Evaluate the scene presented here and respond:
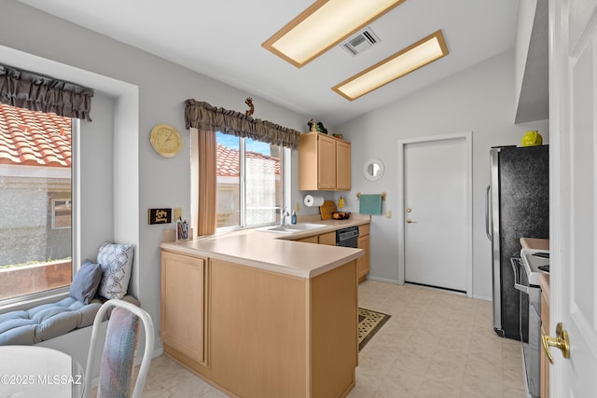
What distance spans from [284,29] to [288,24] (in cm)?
6

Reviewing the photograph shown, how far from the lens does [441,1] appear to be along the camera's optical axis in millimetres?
2270

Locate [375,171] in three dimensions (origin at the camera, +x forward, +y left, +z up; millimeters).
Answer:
(4168, -1136, 413)

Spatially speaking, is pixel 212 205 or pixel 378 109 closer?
pixel 212 205

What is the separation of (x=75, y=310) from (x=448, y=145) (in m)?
4.14

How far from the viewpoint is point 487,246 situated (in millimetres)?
3389

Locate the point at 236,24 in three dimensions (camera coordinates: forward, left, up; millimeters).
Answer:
(2104, 462, 1299)

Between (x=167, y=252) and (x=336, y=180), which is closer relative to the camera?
(x=167, y=252)

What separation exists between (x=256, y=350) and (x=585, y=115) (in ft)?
5.69

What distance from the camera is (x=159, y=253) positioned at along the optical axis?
7.72ft

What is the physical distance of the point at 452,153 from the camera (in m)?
3.64

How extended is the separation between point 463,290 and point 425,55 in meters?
2.88

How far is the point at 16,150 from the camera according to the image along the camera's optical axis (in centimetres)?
201

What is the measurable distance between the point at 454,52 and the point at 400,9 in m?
1.20

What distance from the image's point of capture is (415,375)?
79.0 inches

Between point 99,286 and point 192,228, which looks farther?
point 192,228

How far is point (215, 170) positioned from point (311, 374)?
2.01 meters

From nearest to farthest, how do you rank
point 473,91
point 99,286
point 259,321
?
point 259,321 → point 99,286 → point 473,91

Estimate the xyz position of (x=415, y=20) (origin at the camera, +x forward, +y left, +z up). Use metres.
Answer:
(2.46, -1.02, 1.55)

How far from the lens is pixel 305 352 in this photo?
1.46 m

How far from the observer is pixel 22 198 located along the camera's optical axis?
2.03m

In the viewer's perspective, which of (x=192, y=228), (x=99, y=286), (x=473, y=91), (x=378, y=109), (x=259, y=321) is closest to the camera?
(x=259, y=321)

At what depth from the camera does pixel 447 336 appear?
2545 mm
